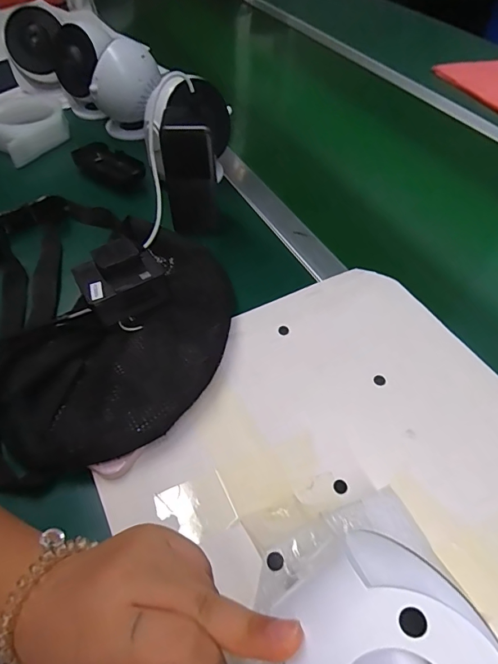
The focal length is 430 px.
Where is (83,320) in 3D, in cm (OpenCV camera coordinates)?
(-15.8, -1.1, 40.8)

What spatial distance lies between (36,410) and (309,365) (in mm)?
242

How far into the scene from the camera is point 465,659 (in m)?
0.155

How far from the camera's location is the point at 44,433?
1.139 ft

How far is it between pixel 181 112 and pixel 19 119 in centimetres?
34.1

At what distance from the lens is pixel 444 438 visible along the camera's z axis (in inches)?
13.83

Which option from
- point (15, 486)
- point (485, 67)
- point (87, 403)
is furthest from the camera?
point (485, 67)

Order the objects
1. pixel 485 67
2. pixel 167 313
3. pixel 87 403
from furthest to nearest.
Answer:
1. pixel 485 67
2. pixel 167 313
3. pixel 87 403

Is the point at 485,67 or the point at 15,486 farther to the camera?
the point at 485,67

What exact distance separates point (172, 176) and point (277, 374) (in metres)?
0.242

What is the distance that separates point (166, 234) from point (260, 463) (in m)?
0.271

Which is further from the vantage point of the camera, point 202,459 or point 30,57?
point 30,57

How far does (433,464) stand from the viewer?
0.337 metres

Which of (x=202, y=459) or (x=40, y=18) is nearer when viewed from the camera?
(x=202, y=459)

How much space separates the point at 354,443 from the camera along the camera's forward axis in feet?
1.156

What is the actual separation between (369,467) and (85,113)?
0.712 meters

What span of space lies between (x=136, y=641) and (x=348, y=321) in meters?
0.333

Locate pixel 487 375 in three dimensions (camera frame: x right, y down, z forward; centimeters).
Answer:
(21.3, 3.9, 38.3)

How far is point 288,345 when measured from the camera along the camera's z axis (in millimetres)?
417

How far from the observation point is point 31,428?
0.348 metres

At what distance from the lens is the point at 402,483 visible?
327 mm

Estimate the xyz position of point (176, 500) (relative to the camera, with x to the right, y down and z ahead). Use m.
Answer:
(-0.054, 0.126, 0.320)

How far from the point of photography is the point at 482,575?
0.287 metres
